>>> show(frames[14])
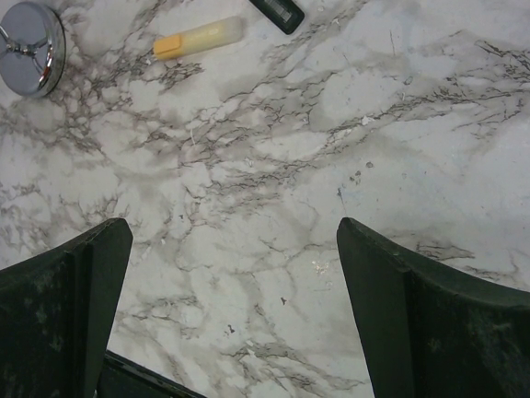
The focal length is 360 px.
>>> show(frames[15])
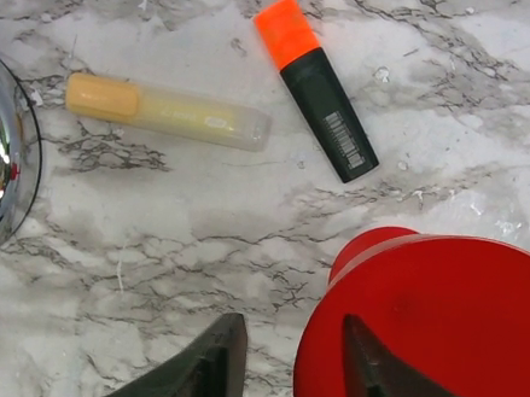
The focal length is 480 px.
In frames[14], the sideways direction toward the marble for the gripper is right.
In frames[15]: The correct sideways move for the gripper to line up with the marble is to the right.
